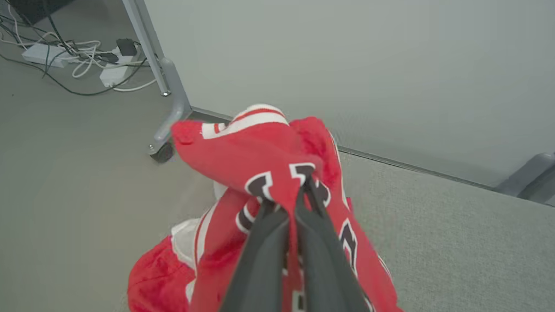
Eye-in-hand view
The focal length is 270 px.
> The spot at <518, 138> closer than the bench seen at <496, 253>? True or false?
False.
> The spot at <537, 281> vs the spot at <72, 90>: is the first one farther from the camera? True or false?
False.
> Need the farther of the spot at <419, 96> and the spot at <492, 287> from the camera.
spot at <419, 96>
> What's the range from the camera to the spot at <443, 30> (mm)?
433
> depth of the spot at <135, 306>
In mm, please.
255
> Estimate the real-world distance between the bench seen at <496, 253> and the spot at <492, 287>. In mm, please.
46
